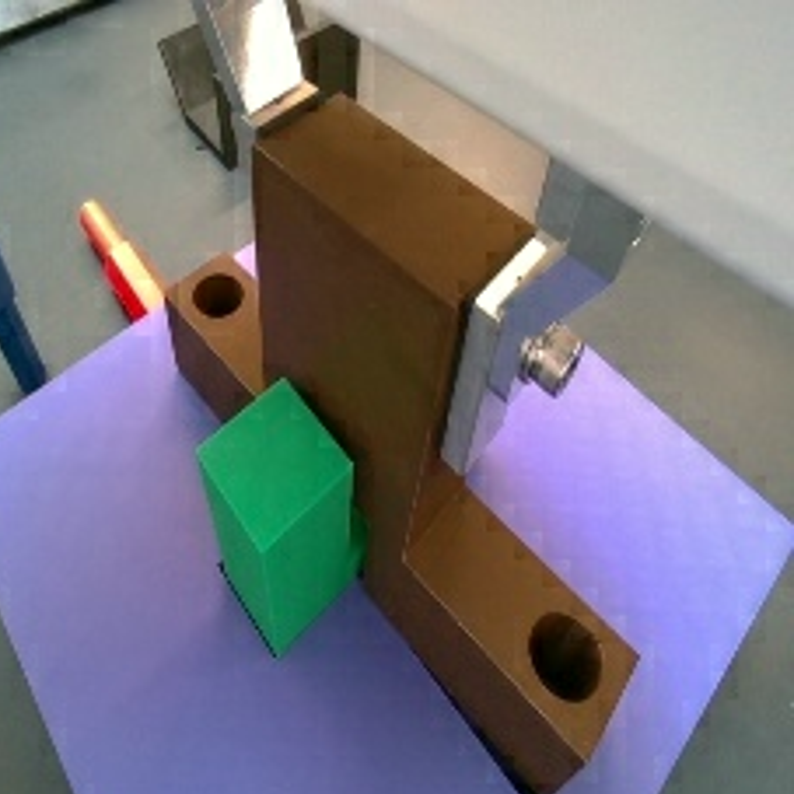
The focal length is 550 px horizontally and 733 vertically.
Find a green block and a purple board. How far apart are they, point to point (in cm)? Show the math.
Green block: at (278, 491), depth ≈ 14.2 cm
Purple board: at (194, 760), depth ≈ 16.2 cm
Gap in the image plane ≈ 6.7 cm
Depth gap = 16.2 - 14.2 = 2.0 cm
Distance = sqrt(gap in the image plane^2 + depth gap^2) = sqrt(6.7^2 + 2.0^2) = 7.0 cm
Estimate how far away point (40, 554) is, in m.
0.191
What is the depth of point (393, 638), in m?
0.180
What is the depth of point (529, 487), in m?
0.207
